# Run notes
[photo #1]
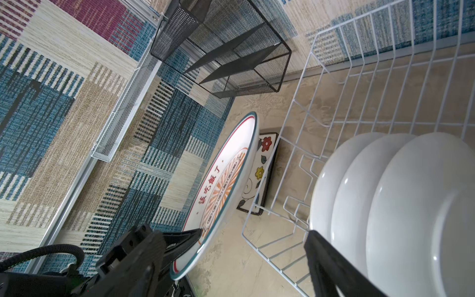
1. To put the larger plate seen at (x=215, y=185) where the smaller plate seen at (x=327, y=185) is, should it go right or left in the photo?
Right.
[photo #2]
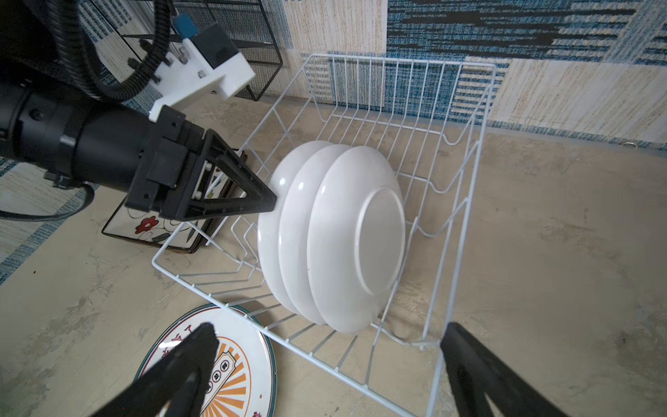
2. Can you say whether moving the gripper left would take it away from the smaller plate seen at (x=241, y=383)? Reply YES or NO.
NO.
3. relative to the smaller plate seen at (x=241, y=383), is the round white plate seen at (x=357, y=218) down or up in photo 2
Up.
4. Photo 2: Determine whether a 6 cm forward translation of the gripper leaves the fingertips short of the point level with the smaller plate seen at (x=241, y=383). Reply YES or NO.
YES.
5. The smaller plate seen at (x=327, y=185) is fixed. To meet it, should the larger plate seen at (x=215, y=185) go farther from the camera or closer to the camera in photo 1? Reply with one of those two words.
Closer.
